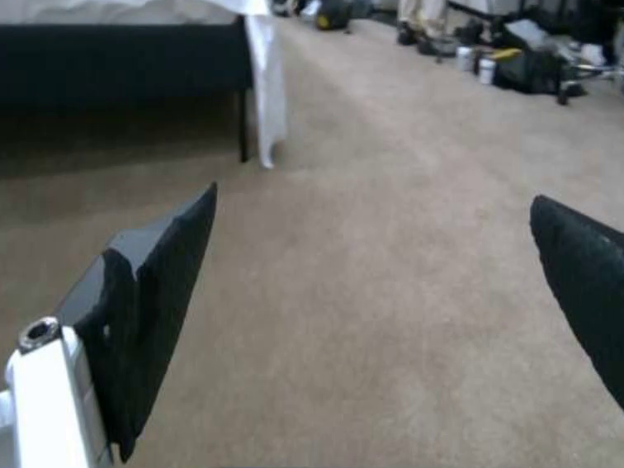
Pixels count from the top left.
Operator: Using depth, how far is the floor at (393, 308) from the bed at (96, 60)?
Robot: 0.929 m
Operator: Please report how much more distance separates the camera from the bed at (96, 60) than from the floor at (393, 308).
Robot: 0.215 m
Operator: what is distance of the spot at (167, 27) to the camera
Robot: 1.118 m
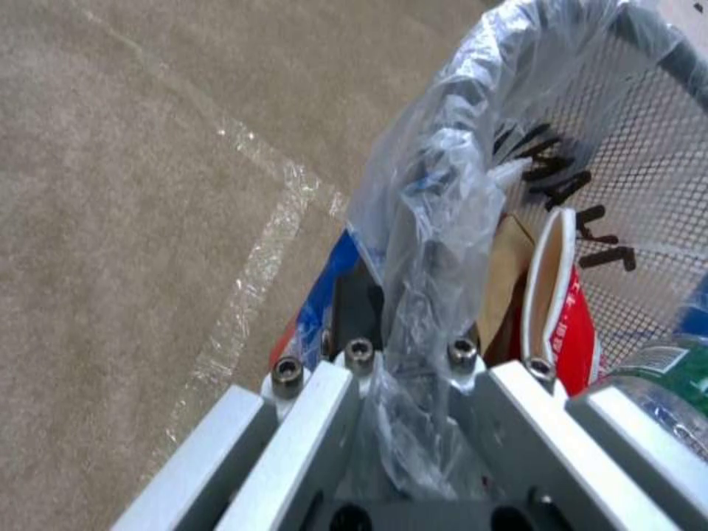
Operator: Using depth, how far is the spot at (112, 504) from the spot at (43, 413)?
Robot: 0.100 m
Operator: what is distance of the spot at (106, 186) to the camera
Robot: 0.477 m
